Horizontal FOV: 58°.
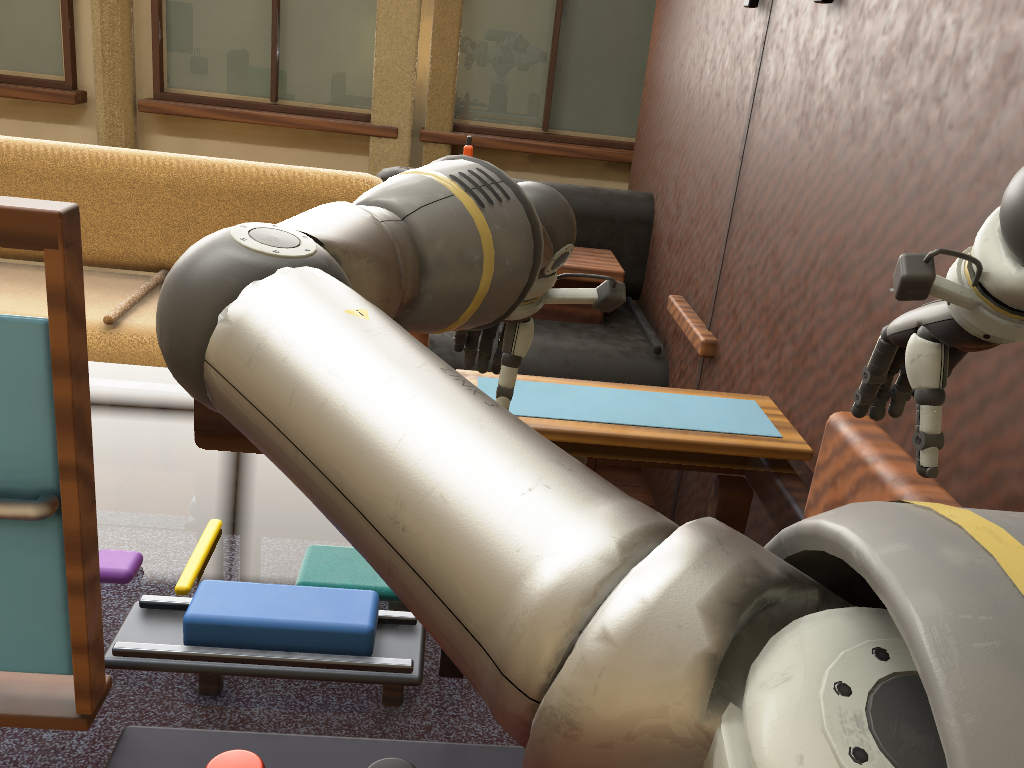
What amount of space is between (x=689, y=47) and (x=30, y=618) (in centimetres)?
271.0

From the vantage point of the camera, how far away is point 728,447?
148.2cm

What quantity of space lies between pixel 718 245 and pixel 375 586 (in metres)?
1.714

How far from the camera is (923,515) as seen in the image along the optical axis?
0.260 metres

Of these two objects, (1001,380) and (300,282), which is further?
(1001,380)

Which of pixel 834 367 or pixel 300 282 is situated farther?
pixel 834 367

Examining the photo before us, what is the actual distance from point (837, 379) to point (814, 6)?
0.817m

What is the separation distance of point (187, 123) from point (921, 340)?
4.012 metres

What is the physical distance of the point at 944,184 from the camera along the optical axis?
1359 millimetres

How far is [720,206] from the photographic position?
2.477 meters

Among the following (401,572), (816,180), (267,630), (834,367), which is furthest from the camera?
(816,180)

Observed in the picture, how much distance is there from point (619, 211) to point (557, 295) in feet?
8.445

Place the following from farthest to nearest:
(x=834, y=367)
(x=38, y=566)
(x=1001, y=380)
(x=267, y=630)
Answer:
(x=834, y=367)
(x=1001, y=380)
(x=267, y=630)
(x=38, y=566)

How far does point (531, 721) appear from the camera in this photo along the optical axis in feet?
0.948

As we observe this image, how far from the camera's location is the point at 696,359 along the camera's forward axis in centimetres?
258.2

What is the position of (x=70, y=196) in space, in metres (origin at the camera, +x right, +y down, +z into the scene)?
(-1.393, -0.592, 2.942)

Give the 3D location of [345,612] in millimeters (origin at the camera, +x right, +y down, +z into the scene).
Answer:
(-162, 222, 905)

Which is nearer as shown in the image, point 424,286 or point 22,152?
point 424,286

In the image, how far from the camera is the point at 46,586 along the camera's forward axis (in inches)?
30.04

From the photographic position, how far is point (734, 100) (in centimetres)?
243.2

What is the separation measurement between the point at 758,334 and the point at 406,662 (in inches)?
56.04

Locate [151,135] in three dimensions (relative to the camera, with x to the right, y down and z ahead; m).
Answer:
(-1.578, -1.088, 4.083)

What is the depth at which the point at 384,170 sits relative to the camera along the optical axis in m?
3.244
